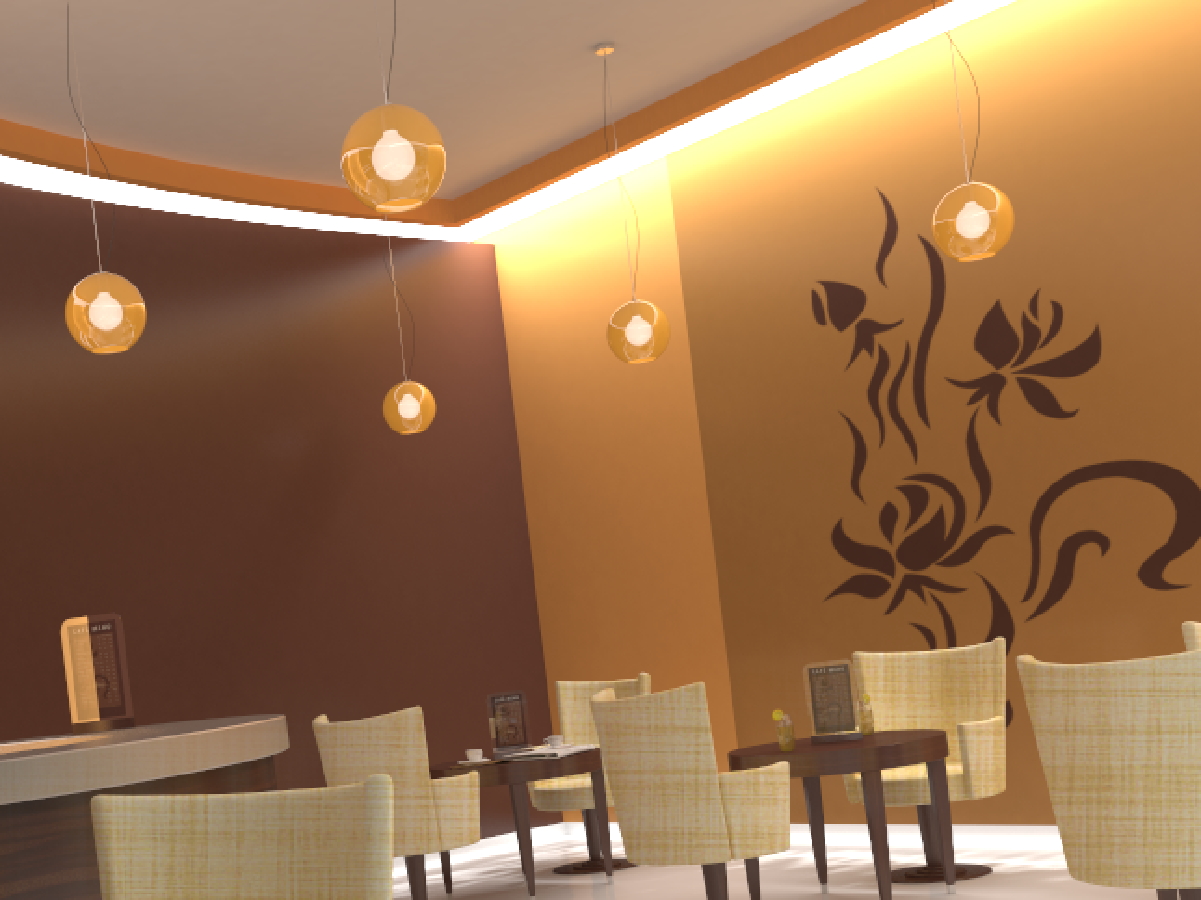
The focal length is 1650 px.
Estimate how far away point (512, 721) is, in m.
8.320
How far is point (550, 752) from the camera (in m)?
8.069
